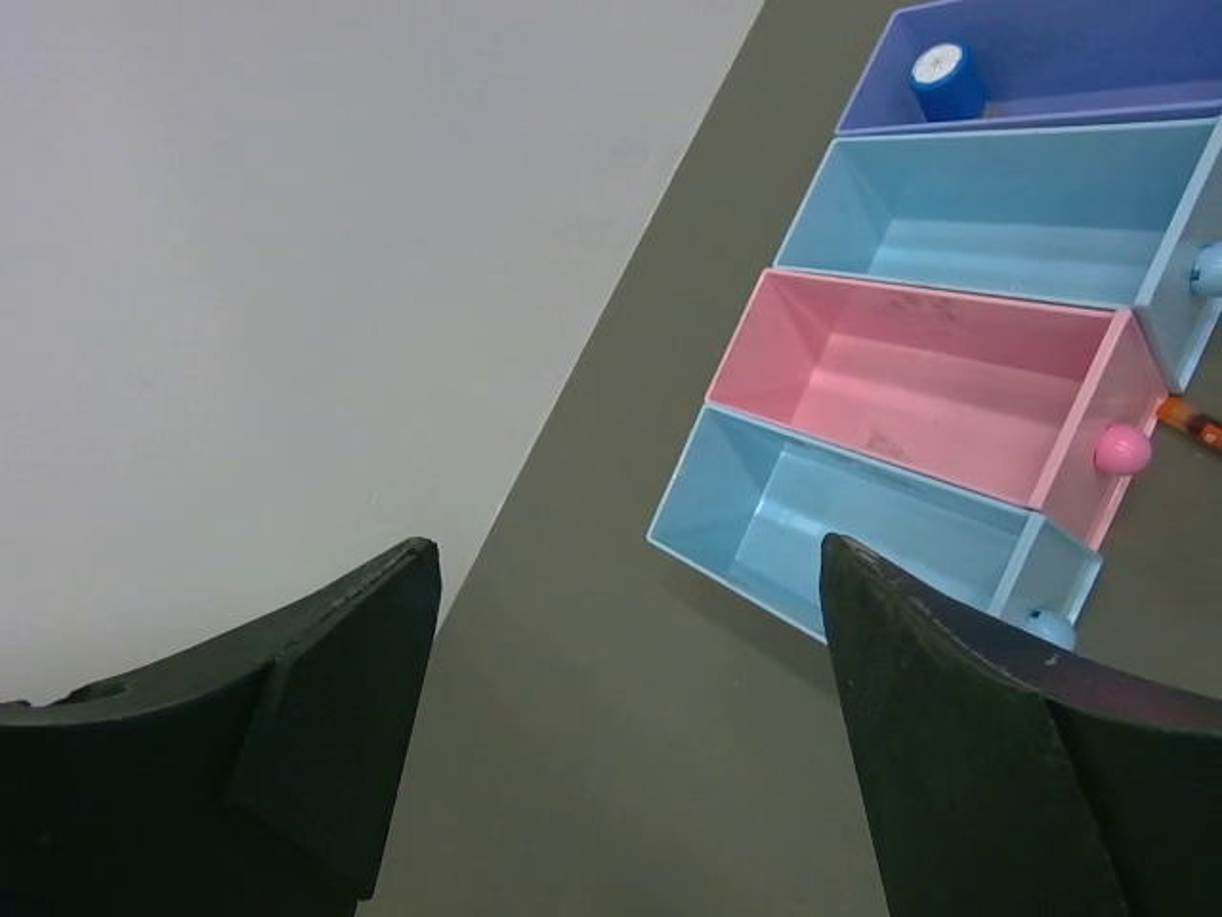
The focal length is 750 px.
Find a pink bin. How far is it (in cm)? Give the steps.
Pixel: (990, 396)
Opposite edges: (754, 293), (1106, 427)
Size in the image = sqrt((1106 - 754)^2 + (427 - 293)^2) = 377 px
Real size ≈ 16.8 cm
Distance = focal length * real size / size in the image = 750 * 16.8 / 377 = 33.4 cm
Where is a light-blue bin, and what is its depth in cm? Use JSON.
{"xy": [1096, 218], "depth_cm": 33.0}
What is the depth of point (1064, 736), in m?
0.06
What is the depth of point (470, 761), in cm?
50.6
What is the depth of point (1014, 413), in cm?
33.4
